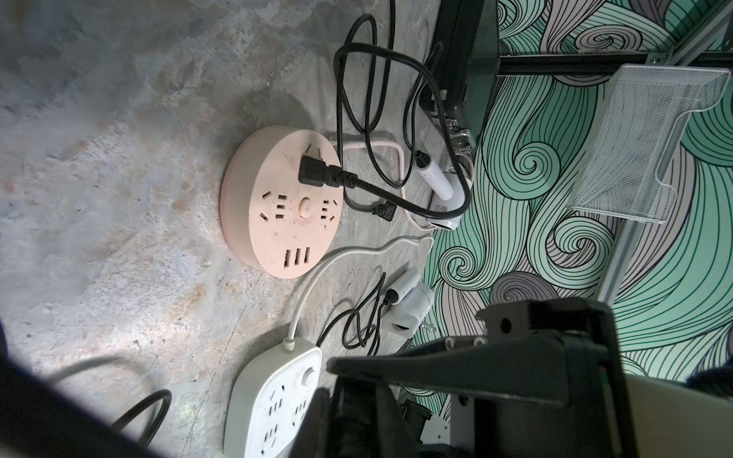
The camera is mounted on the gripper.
**Question:** How far away does point <192, 158> sit from the point where this was shot? Round it.
**Answer:** 16 centimeters.

**Question:** Distance to point <418, 89> exceeds distance to point <107, 60> by how much? Round it.
**Answer:** 31 centimeters.

**Question:** What's the depth of point <173, 436> in this frame? Round it.
**Answer:** 18 centimeters.

**Question:** Point <407, 29> is how far from the camera? Round it.
**Answer:** 36 centimeters.

**Question:** depth from camera for point <478, 17>
Round it.
**Answer:** 41 centimeters.

